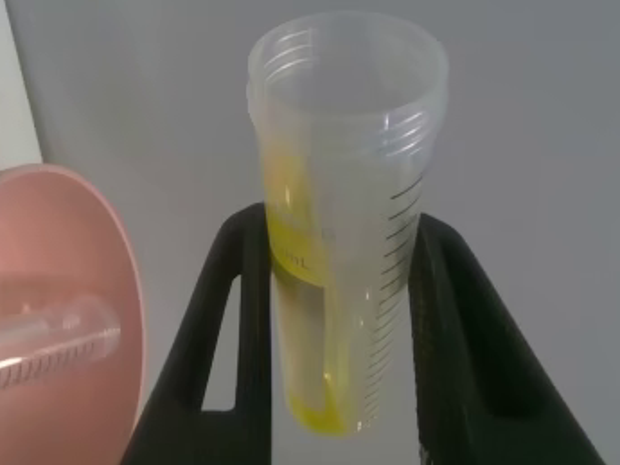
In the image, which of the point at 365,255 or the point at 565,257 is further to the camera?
the point at 565,257

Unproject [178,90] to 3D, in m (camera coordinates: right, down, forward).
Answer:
(-0.069, -0.074, 0.305)

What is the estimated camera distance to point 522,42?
0.919ft

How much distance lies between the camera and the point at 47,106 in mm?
315

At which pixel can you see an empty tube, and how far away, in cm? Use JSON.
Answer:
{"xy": [13, 354], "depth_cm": 23.6}

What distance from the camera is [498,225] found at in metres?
0.313

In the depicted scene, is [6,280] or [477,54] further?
[477,54]

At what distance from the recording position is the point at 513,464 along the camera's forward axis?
0.071 m

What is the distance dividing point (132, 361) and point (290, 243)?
18.5 centimetres

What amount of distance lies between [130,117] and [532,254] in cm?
22.9

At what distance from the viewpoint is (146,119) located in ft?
1.026

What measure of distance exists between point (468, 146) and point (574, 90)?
0.054 metres

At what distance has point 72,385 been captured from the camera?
263 mm

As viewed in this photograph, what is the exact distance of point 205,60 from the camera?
29.8cm

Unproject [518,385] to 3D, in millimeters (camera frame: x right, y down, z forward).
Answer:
(30, 22, 83)

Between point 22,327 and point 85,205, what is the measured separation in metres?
0.059

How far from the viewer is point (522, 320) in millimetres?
331

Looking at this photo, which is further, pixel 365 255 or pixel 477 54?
pixel 477 54
